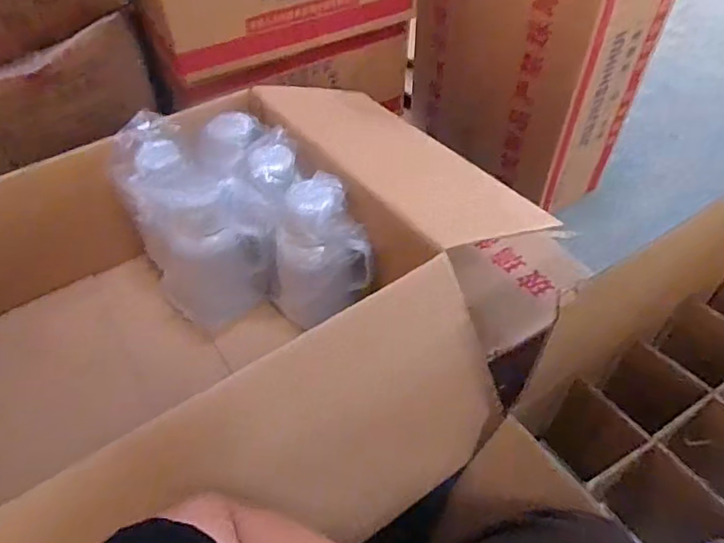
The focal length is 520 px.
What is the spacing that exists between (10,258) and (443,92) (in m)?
1.080

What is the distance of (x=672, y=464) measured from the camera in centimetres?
63.2

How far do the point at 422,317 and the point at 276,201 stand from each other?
296 millimetres

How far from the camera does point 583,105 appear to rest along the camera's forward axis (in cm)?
114.2

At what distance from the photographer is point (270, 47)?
0.993 metres

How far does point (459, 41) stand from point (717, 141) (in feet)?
2.608

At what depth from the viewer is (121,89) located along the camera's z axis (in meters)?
1.000

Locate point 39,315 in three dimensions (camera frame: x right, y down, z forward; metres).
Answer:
(-0.606, 0.082, 0.939)

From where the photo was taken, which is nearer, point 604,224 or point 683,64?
point 604,224

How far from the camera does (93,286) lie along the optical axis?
0.975 meters

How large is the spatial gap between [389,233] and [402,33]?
0.590 metres

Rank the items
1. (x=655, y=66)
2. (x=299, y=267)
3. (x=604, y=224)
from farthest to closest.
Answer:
(x=655, y=66)
(x=604, y=224)
(x=299, y=267)

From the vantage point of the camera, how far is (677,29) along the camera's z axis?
192.0cm

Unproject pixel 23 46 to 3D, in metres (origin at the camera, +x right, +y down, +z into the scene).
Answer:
(-0.663, -0.440, 0.956)

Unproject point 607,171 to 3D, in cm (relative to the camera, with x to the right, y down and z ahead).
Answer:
(67.0, -27.8, 149.3)

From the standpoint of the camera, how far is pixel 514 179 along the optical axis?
127.9 cm

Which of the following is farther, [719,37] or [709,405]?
[719,37]

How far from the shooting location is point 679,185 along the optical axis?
148.0cm

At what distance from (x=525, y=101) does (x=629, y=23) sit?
0.232 m

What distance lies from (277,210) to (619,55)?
31.42 inches

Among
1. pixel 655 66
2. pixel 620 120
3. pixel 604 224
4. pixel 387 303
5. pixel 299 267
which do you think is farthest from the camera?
pixel 655 66

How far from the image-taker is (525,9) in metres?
1.087

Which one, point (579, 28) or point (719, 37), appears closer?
point (579, 28)
